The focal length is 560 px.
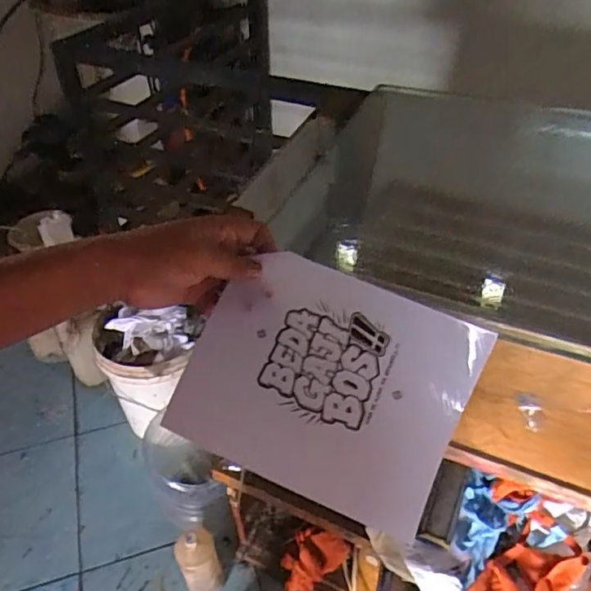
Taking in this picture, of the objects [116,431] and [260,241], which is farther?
[116,431]

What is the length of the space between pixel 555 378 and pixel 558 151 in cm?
44.0

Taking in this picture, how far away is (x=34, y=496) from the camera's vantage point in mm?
1504

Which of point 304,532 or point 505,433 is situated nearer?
point 505,433

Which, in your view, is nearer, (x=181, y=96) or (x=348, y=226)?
(x=348, y=226)

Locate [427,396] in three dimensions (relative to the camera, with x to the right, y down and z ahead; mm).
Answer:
(95, 73, 406)

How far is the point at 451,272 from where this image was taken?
0.852 metres

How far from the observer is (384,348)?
41.6 cm

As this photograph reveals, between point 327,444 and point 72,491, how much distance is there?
1.301 meters

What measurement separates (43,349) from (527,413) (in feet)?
5.076

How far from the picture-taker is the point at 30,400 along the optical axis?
5.567 ft

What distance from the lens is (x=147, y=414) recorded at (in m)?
1.479

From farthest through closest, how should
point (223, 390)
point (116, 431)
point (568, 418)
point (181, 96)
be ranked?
point (116, 431)
point (181, 96)
point (568, 418)
point (223, 390)

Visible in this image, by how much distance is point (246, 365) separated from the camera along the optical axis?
42.5 centimetres

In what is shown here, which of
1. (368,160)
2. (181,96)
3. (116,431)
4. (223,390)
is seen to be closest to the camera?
(223,390)

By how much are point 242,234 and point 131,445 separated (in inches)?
50.22

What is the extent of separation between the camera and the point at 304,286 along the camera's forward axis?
426 millimetres

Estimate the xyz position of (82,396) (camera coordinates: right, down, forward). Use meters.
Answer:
(-0.639, 0.304, 1.687)

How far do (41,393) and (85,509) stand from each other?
0.425 metres

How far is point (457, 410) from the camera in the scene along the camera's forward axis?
0.398 metres

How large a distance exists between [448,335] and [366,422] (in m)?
0.089

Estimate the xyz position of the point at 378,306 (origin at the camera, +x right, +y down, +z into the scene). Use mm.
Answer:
(61, 8, 409)

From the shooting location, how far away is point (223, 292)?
0.436 meters
